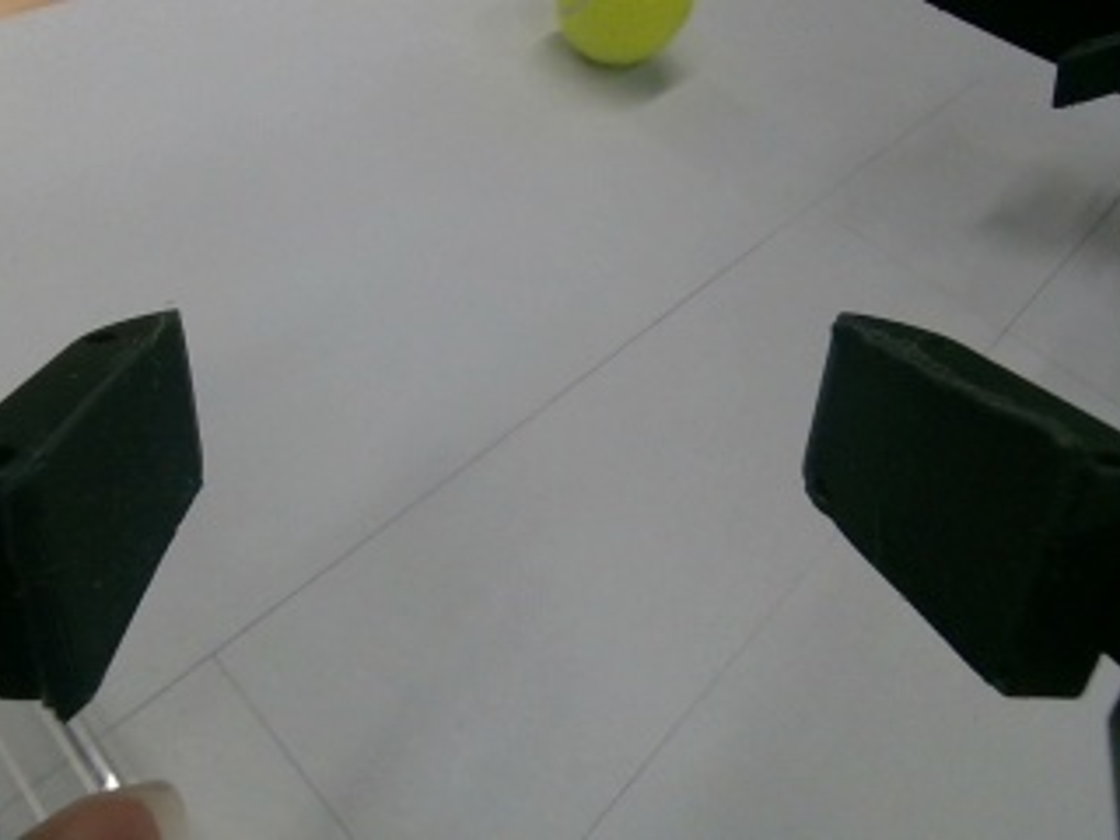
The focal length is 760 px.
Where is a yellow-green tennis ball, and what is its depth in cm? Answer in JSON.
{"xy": [600, 36], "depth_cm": 34.9}
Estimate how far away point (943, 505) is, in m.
0.08
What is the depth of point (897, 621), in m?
0.22
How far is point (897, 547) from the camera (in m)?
0.09
